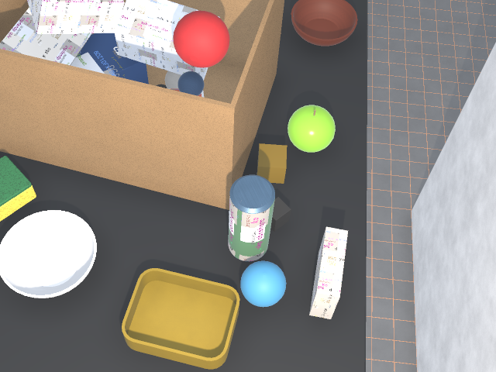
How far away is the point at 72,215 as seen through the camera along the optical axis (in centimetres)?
84.2

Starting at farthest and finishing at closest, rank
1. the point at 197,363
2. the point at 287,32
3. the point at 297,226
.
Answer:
1. the point at 287,32
2. the point at 297,226
3. the point at 197,363

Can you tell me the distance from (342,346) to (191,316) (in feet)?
0.622

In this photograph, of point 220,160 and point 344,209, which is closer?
point 220,160

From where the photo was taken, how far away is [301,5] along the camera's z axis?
1.083m

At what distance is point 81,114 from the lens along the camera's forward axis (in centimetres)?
80.1

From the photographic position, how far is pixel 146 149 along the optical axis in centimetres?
82.7

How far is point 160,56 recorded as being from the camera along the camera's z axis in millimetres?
893

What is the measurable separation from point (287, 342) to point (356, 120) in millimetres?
367

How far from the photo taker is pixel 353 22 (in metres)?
1.069

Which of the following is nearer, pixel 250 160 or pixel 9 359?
pixel 9 359

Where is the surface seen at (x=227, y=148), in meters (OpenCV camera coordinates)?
(-0.024, -0.045, 0.778)

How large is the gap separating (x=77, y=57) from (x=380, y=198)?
1.017 m

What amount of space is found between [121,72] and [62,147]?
0.145m

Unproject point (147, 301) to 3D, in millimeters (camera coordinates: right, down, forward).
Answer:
(-126, 144, 820)

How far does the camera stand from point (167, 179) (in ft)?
2.872

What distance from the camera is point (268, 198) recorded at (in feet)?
2.474
